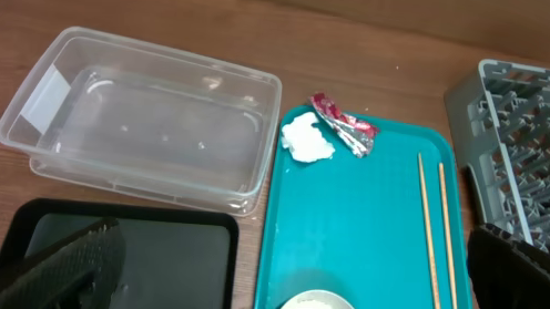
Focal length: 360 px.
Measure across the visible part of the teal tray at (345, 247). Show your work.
Actual span: about 30.8 cm
Edge pixels: (267, 212), (459, 212)
Span in the image = 459 - 267 = 192 px
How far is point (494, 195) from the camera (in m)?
0.545
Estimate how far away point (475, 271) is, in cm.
9.3
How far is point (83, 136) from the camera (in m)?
0.524
